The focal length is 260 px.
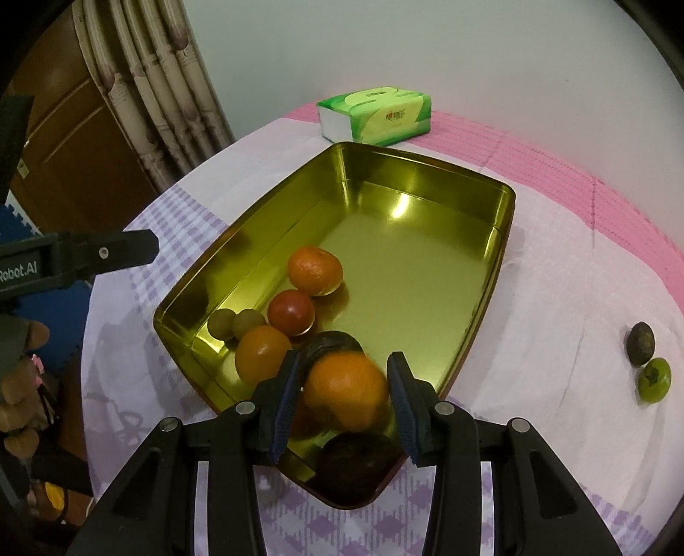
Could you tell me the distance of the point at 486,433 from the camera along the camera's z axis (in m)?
0.065

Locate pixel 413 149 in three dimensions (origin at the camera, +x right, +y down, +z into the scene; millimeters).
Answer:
(92, -183, 302)

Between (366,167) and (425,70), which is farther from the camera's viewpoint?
(425,70)

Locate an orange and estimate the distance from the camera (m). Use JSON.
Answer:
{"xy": [349, 391], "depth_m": 0.096}

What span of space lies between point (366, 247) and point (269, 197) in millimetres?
90

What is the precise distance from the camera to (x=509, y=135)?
30.1 cm

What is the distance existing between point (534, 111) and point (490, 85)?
0.079 m

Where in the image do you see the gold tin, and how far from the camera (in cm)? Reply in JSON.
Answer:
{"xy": [427, 192], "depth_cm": 22.5}

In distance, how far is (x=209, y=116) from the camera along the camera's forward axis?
2.717 feet

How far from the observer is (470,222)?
0.686 ft

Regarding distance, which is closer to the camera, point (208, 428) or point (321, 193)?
point (208, 428)

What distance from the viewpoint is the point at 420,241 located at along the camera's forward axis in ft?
0.676

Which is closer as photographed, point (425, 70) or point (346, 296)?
point (346, 296)

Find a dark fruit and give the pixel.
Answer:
(641, 337)

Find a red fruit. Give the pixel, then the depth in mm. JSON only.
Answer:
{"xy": [292, 311], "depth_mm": 161}

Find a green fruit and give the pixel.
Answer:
[654,380]

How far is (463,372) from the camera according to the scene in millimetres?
147

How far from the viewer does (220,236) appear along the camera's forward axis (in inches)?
7.03

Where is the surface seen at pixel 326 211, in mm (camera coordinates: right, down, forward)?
(-16, -74, 243)

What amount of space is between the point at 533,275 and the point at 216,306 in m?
0.261

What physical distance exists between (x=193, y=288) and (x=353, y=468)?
0.159 m

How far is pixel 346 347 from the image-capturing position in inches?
5.53
